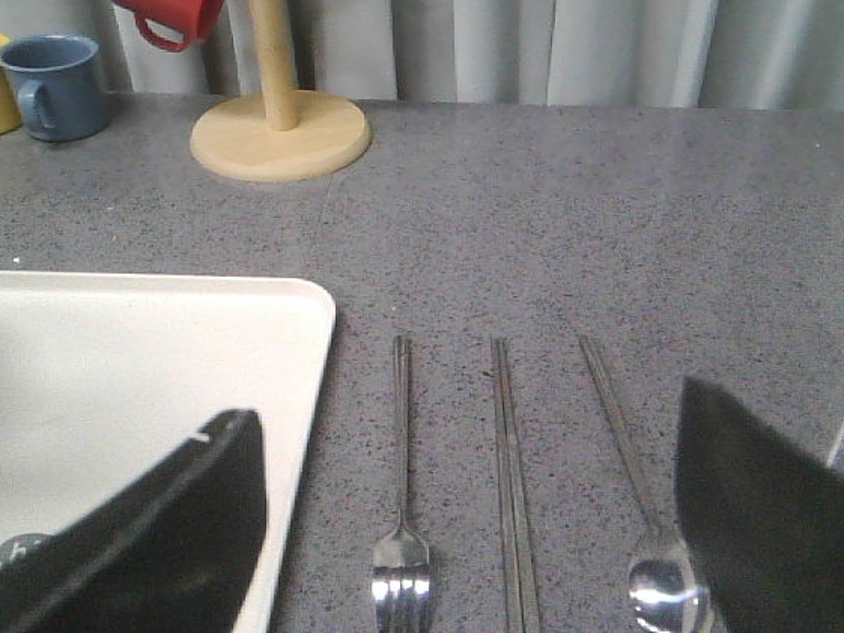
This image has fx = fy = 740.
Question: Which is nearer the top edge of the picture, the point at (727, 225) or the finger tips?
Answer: The point at (727, 225) is closer to the top edge than the finger tips.

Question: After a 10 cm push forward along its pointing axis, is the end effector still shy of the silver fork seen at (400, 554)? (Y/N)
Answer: Y

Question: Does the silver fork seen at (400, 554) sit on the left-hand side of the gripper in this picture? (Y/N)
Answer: Y

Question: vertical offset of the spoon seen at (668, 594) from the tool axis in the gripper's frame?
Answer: Move the gripper 18.1 cm down.

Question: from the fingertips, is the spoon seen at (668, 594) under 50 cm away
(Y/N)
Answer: Y

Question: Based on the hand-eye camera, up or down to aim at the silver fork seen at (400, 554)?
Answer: I'd say down.

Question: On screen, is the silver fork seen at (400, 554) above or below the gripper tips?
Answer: The silver fork seen at (400, 554) appears below the gripper tips in the photo.

